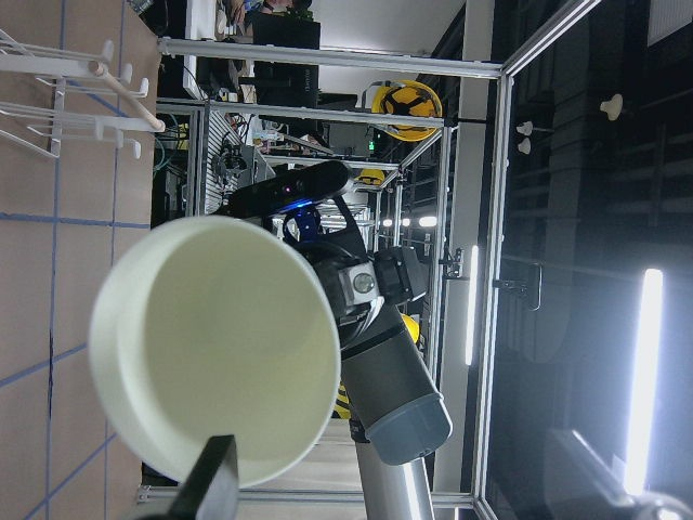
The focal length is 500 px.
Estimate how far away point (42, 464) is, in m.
0.839
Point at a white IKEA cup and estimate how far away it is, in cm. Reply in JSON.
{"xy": [214, 340], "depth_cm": 19.5}
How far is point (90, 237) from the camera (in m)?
0.967
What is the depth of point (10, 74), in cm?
69.4
